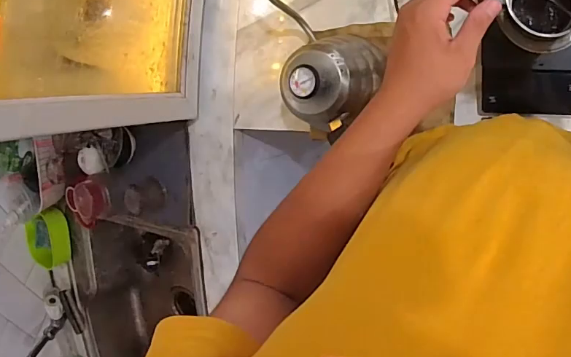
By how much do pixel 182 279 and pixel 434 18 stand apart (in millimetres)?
886

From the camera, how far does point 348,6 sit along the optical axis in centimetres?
58.3

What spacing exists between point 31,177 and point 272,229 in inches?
26.92

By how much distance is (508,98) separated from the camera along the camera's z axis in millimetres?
1060

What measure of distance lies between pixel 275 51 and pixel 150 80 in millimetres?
191

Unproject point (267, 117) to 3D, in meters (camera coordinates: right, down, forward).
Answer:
(-0.028, -0.090, 0.671)

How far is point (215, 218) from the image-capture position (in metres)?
0.746

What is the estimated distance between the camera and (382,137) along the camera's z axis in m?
0.377

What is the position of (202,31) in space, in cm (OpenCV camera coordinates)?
(-14.3, -22.6, 68.6)

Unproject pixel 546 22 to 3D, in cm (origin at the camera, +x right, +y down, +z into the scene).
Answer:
(24.7, -15.5, 36.4)

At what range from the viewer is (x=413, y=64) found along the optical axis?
1.142 ft

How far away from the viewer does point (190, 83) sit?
674 mm

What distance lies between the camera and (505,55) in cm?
100.4

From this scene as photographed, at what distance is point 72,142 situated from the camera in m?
0.827

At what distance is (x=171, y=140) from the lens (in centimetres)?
74.0
